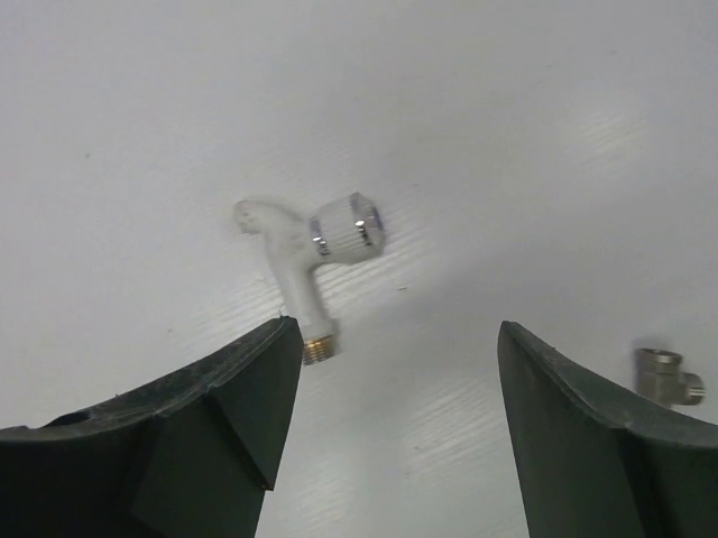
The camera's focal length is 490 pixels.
Prompt: Along the approach direction, how far is the metal fitting at (672, 387) past the fingertips in meters? Tell me briefly.
Response: Approximately 0.053 m.

Prompt: The ribbed white knob right of the gripper?
Response: No

Prompt: gripper has to go left to reach the metal fitting at (672, 387)?
Response: No

Prompt: How far in front of the end effector tip, along its axis, is the ribbed white knob in meters? Tell me briefly.
Response: 0.110 m along the approach axis.

